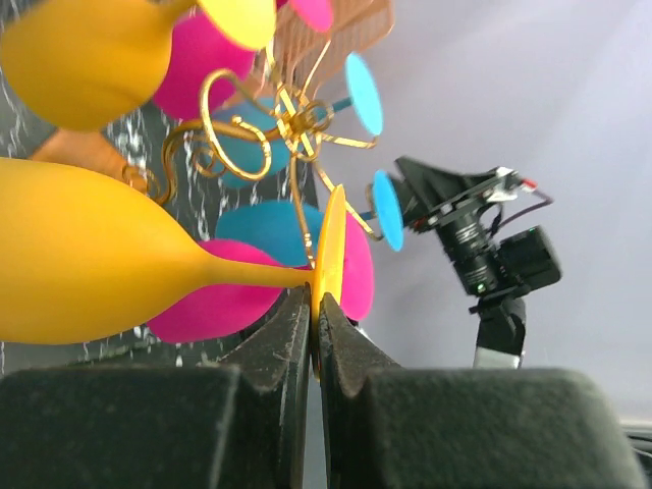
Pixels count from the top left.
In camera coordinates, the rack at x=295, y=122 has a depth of 0.29m.
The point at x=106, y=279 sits 0.14m from the camera.
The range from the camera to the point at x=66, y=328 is 0.14m.
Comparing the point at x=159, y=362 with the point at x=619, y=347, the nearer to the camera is the point at x=159, y=362.
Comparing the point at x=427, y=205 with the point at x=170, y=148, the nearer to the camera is the point at x=170, y=148.
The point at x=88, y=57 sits 0.23m from the camera.
